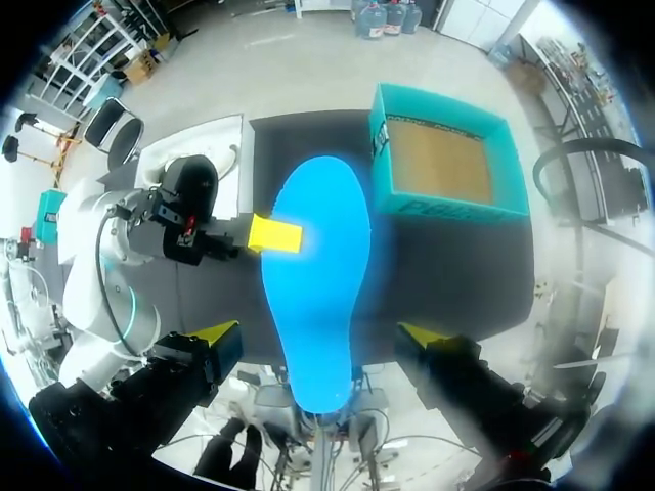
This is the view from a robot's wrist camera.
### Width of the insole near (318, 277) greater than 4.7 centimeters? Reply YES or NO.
YES

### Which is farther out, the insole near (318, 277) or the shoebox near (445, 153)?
the shoebox

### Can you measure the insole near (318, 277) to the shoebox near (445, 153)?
57.5 centimeters

